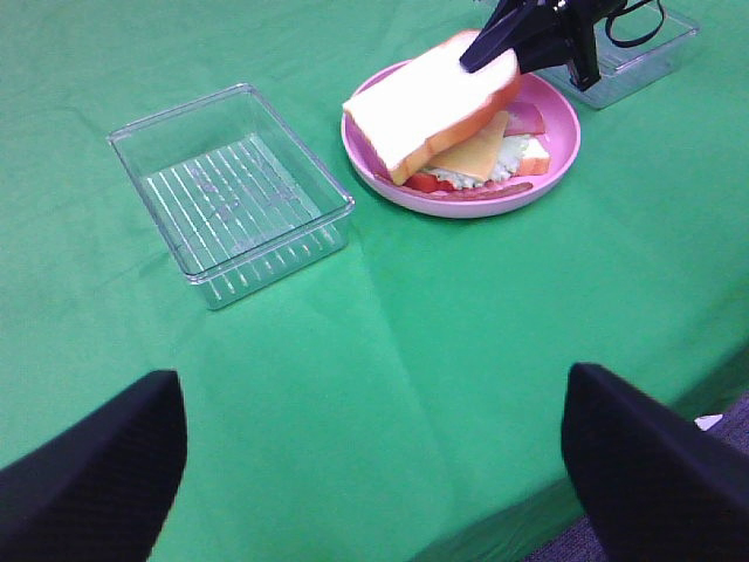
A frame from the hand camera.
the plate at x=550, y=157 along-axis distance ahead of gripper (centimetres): 39.6
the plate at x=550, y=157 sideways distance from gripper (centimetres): 16.0 right
